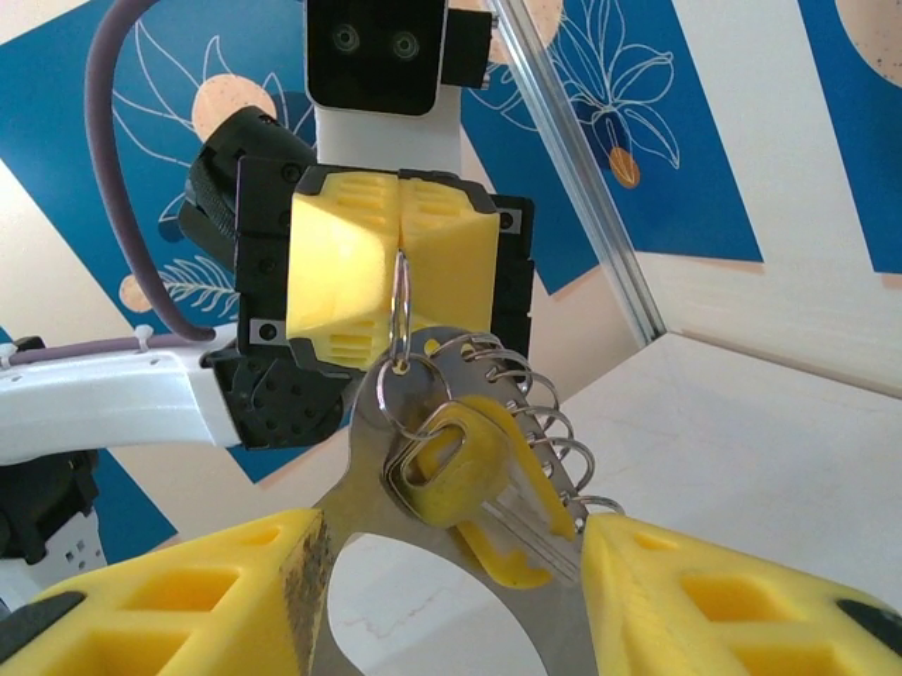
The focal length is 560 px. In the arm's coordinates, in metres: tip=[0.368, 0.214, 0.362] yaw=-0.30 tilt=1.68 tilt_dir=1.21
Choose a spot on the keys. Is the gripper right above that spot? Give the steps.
Keys: at (430, 472)
Spot straight below the gripper: below the image
Error right in the image ≈ -0.005 m
Error up in the image ≈ 0.019 m
Image right, in the arm's axes = (cos(yaw), sin(yaw)) = (cos(-0.30), sin(-0.30)) = (0.955, -0.296)
Image up, in the arm's axes = (-sin(yaw), cos(yaw)) = (0.296, 0.955)
Move = error right × image right + error up × image up = -0.005 × (0.955, -0.296) + 0.019 × (0.296, 0.955) = (0.001, 0.020) m
Goal = tip + move = (0.368, 0.214) + (0.001, 0.020) = (0.369, 0.234) m
Distance to move = √(0.001² + 0.020²) = 0.02002 m
Lined up (within 0.02 m)? 0.02002 ≥ 0.02, so no
